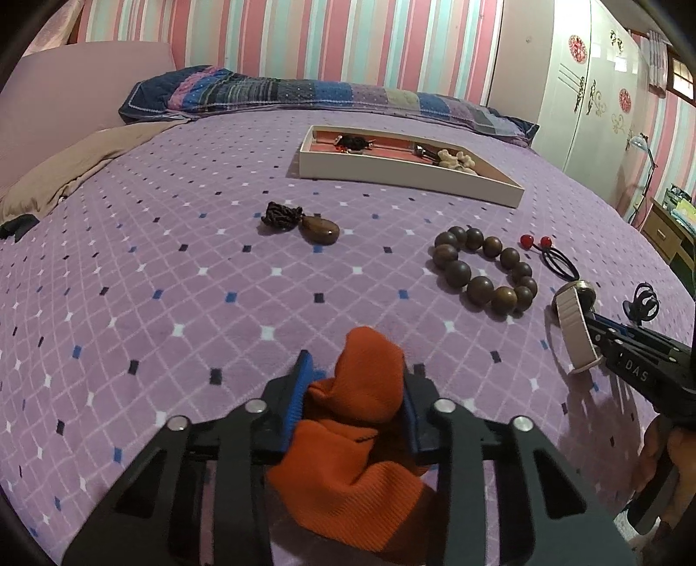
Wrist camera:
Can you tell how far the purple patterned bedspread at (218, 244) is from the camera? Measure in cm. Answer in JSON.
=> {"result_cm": 19.0}
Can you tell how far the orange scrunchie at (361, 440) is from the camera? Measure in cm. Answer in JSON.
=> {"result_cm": 7.8}
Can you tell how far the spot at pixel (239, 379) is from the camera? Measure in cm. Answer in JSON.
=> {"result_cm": 11.8}
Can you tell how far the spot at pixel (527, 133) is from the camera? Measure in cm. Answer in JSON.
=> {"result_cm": 116.3}
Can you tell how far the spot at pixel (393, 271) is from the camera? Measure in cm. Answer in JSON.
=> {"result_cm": 18.9}
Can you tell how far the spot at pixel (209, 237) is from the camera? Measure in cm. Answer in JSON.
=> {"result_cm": 19.5}
